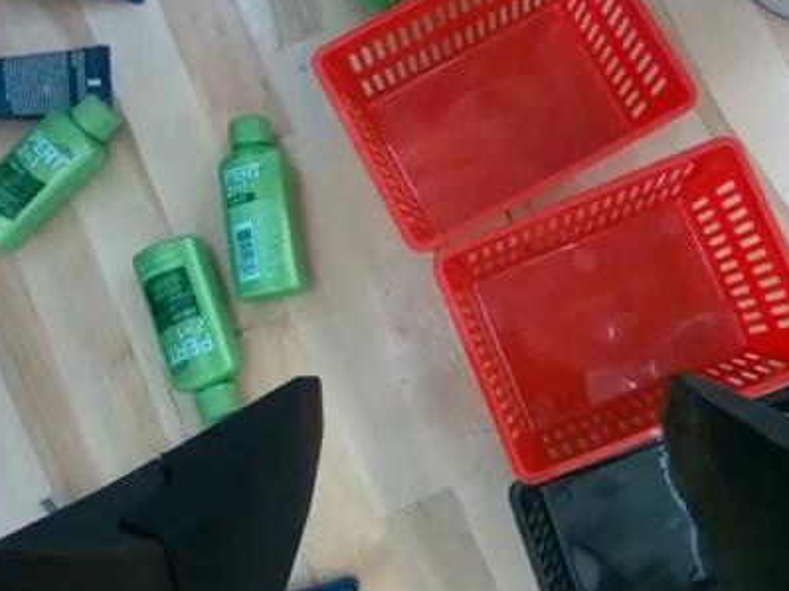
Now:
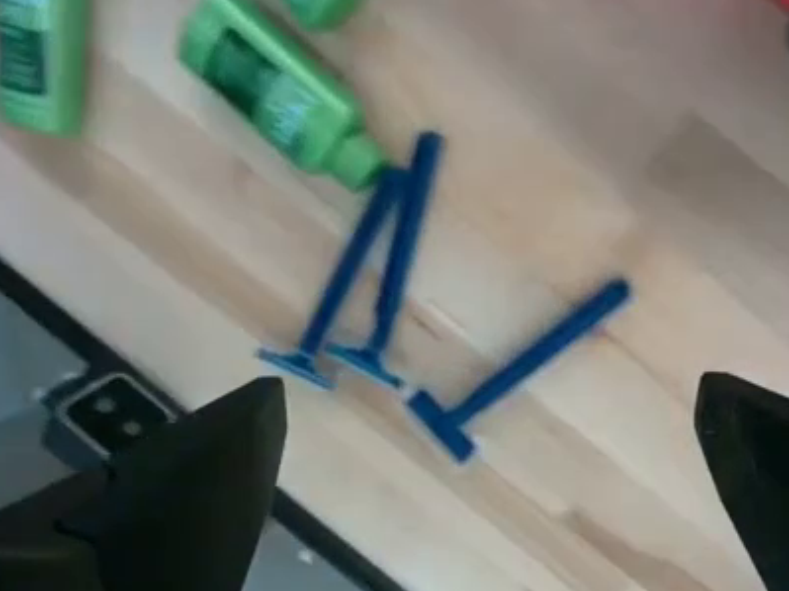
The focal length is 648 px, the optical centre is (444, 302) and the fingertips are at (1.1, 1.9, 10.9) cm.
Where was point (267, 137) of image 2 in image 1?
[163, 348]
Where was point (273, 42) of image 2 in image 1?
[207, 291]
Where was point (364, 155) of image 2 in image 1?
[225, 398]
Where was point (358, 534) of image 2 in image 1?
out of view
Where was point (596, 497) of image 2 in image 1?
out of view
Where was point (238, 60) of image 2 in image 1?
[176, 291]
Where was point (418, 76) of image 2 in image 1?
[292, 364]
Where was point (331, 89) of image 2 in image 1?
[228, 345]
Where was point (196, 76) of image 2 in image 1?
[137, 277]
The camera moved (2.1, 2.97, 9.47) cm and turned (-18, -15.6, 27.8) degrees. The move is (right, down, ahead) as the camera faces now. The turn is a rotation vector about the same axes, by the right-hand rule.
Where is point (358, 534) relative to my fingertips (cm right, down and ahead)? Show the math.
Match in image 1: out of view, so can't triangulate
Depth by eye ≈ 34.8 cm
Right of the camera = (x − centre x) × depth ÷ focal length = (358 − 444) × 34.8 ÷ 648 = -4.6 cm
Down from the camera = (y − centre y) × depth ÷ focal length = (534 − 302) × 34.8 ÷ 648 = 12.5 cm
Offset = (right, down, depth) − fingertips = (-4.6, 12.5, 34.8) − (1.1, 1.9, 10.9) = (-5.7, 10.6, 23.9) cm
Would the fingertips close on that exact spot? no
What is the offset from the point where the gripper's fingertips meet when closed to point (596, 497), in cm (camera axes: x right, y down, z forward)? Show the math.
Match in image 1: out of view, so can't triangulate
Depth by eye ≈ 30.2 cm
Right of the camera = (x − centre x) × depth ÷ focal length = (596 − 444) × 30.2 ÷ 648 = 7.1 cm
Down from the camera = (y − centre y) × depth ÷ focal length = (497 − 302) × 30.2 ÷ 648 = 9.1 cm
Offset = (right, down, depth) − fingertips = (7.1, 9.1, 30.2) − (1.1, 1.9, 10.9) = (6.0, 7.2, 19.3) cm
Would the fingertips close on that exact spot? no
